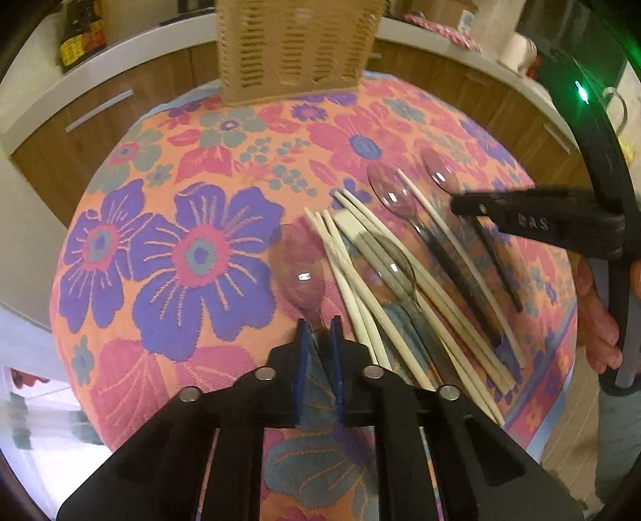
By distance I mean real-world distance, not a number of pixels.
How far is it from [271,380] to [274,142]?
19.5 centimetres

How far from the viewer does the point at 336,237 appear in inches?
6.18

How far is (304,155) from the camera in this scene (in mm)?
194

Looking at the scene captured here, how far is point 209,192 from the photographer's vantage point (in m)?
0.164

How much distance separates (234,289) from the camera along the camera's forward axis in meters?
0.136

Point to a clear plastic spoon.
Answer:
[301,276]

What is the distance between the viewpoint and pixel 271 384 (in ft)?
0.231

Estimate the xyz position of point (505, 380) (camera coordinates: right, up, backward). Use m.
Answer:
(0.135, -0.084, -0.128)

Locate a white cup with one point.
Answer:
(517, 50)

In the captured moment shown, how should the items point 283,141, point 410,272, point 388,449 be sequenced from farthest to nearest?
point 283,141, point 410,272, point 388,449

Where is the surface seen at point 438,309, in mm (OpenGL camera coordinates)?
(78, -29, -148)

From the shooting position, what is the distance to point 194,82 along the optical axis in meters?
0.286

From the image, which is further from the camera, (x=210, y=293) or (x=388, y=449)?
(x=210, y=293)

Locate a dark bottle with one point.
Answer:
(80, 36)

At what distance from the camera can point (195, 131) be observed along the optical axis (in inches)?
7.68

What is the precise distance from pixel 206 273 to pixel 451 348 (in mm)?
159

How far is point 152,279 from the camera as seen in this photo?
0.129 metres

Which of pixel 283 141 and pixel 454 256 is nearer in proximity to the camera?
pixel 454 256

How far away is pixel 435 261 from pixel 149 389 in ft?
0.671

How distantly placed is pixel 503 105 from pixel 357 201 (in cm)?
102.5
